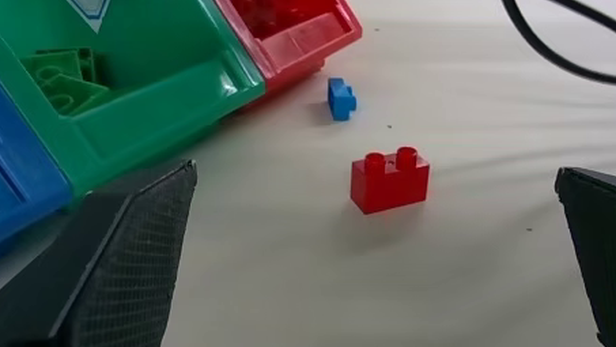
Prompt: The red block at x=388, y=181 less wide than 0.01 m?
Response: Nope.

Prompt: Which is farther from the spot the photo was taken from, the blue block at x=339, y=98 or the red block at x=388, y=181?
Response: blue block

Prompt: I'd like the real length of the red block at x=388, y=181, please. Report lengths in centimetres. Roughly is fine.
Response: 4

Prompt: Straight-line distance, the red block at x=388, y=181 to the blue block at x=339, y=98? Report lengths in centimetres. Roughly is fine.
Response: 10

